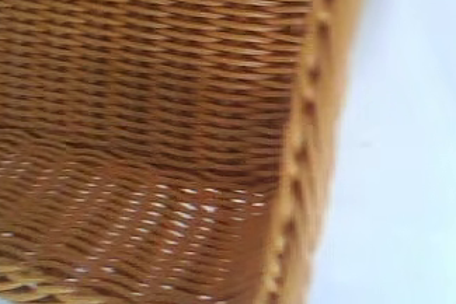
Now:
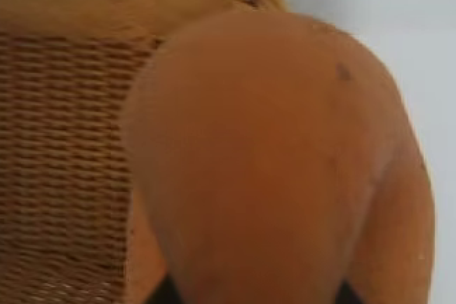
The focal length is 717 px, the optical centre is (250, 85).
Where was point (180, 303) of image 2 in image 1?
on the gripper
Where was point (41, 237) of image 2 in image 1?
out of view
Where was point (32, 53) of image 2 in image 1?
out of view
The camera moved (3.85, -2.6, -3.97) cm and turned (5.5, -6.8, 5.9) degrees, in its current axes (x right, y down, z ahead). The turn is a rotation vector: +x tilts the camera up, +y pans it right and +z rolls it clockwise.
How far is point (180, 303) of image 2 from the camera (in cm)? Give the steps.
Match in image 1: it moves with the camera, so can't triangulate
Estimated depth ≈ 9.0 cm
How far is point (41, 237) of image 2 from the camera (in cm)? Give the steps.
Match in image 1: out of view, so can't triangulate
Estimated depth ≈ 39.8 cm
